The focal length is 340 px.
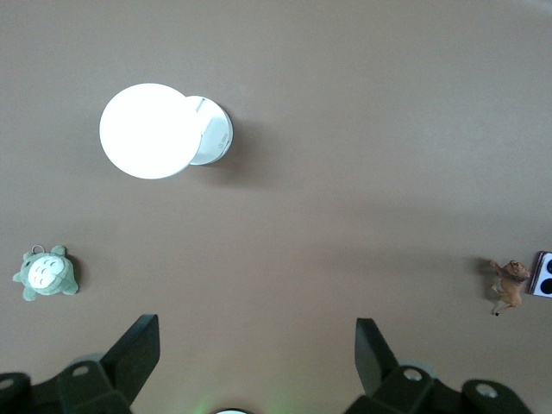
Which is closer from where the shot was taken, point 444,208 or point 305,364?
point 444,208

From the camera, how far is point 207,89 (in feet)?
1.962

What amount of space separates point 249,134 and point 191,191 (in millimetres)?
152

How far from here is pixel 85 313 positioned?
0.678 m

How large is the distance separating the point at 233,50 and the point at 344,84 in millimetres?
206

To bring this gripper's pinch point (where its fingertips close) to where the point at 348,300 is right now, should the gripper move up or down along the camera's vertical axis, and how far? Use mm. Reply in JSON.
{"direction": "down", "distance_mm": 114}

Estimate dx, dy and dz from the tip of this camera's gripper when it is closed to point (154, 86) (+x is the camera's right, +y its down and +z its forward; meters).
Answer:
(-0.139, -0.211, 0.236)

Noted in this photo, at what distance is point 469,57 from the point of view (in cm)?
57.6

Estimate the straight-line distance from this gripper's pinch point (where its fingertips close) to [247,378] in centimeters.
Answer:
59.9

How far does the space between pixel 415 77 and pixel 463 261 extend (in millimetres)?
356

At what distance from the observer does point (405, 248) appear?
0.635m

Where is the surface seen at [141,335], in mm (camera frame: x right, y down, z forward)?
(-54, 50, 131)

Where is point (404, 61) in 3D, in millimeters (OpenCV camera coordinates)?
(219, -261, 581)

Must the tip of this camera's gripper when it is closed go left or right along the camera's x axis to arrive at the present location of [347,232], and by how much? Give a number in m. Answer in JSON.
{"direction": "right", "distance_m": 0.140}

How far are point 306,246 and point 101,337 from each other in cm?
46.5

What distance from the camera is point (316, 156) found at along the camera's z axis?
0.612 m

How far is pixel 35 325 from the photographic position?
686 millimetres

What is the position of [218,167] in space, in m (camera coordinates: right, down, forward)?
(-0.111, -0.080, 0.621)

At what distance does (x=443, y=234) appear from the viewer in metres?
0.628

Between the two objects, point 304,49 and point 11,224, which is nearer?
point 304,49

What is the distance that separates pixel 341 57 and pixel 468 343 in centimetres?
60.4

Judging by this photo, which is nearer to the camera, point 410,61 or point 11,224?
point 410,61

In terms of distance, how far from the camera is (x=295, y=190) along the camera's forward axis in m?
0.623

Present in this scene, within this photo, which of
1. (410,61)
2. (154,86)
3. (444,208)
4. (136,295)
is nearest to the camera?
(154,86)

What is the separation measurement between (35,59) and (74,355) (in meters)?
0.586

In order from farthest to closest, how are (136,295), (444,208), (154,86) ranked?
(136,295) > (444,208) > (154,86)

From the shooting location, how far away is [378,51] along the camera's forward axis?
579mm
